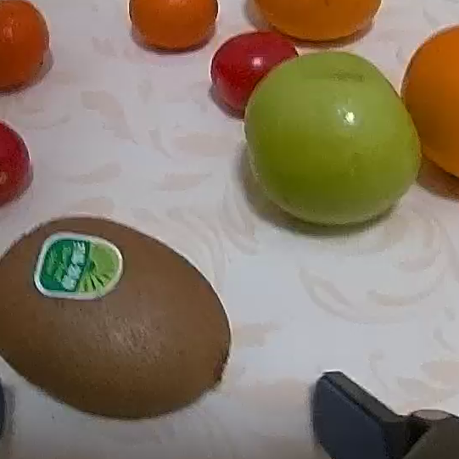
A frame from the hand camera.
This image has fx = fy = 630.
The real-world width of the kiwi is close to 64 millimeters.
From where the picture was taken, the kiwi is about 145 millimeters away.
